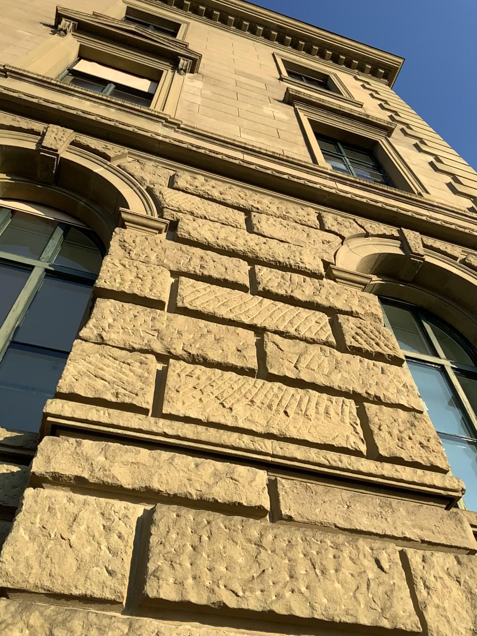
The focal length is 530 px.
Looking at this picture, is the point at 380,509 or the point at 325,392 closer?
the point at 380,509

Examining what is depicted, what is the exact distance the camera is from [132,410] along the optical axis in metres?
2.86

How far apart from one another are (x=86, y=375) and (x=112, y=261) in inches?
50.0

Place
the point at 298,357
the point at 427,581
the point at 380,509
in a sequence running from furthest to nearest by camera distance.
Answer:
the point at 298,357, the point at 380,509, the point at 427,581

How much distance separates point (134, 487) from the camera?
250 centimetres

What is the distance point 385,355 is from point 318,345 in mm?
554

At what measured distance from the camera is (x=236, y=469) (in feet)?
9.14

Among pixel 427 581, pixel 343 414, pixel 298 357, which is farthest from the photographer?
pixel 298 357

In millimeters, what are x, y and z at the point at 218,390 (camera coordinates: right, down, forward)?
(-114, 473, 3207)

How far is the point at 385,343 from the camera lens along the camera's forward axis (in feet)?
13.6

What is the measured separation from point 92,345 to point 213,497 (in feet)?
3.91

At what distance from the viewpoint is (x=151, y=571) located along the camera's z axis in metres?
2.19

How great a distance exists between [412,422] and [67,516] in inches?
87.4

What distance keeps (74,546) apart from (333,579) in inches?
45.5

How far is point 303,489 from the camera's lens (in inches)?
112

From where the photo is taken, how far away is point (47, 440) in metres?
2.57

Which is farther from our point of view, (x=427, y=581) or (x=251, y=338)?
(x=251, y=338)

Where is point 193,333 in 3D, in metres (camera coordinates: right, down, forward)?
(-0.30, 0.14, 3.58)

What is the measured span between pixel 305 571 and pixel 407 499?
924mm

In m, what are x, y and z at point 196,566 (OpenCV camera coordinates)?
(-0.18, 1.08, 2.25)

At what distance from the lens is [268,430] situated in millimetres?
3084

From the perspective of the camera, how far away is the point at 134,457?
2.63 meters
